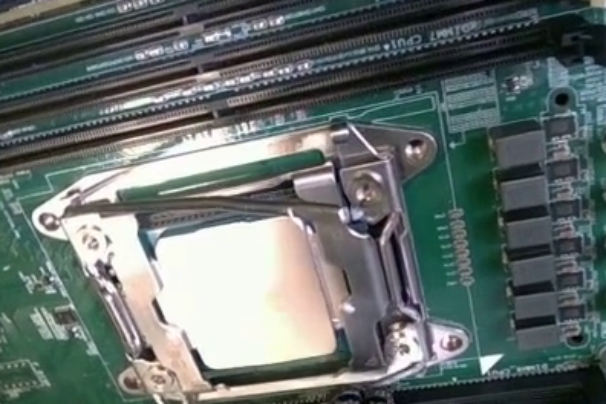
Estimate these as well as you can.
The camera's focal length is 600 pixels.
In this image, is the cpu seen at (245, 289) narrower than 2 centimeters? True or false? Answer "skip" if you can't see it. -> false
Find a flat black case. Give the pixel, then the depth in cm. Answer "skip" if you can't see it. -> skip
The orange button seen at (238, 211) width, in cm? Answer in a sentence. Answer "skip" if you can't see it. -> skip
